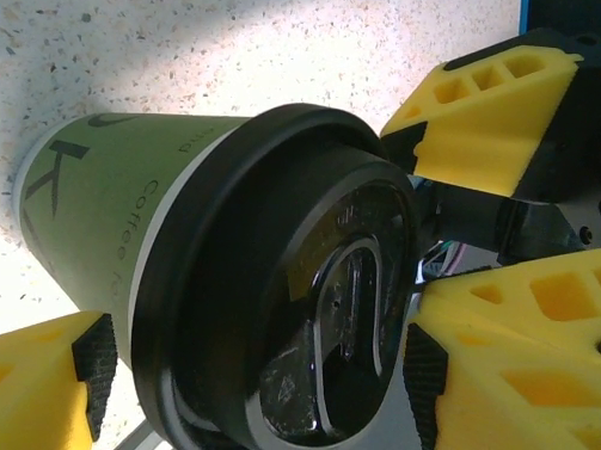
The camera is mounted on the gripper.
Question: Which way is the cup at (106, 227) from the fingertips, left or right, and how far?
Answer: 0.03 m left

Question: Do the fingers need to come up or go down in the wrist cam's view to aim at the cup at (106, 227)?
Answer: Up

